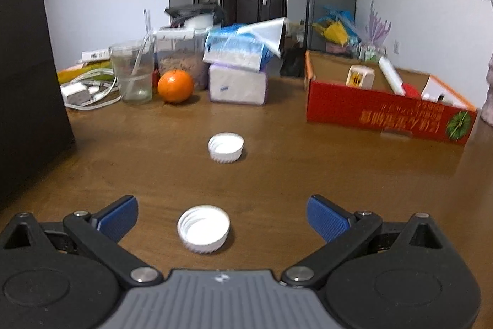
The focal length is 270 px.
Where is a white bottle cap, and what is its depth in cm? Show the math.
Position in the image: (203, 228)
Edge pixels: (177, 231), (230, 227)
Span in pixels = √((230 - 177)² + (231 - 227)²) = 53 px
True span ≈ 4.2 cm
Depth = focal length × true span / span in pixels = 270 × 4.2 / 53 = 21.4 cm
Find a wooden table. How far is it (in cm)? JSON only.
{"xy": [153, 164], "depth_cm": 30.9}
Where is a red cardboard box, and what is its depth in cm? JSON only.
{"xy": [381, 111], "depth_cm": 36.0}
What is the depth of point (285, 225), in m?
0.226
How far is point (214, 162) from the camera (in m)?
0.315
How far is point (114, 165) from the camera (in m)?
0.305
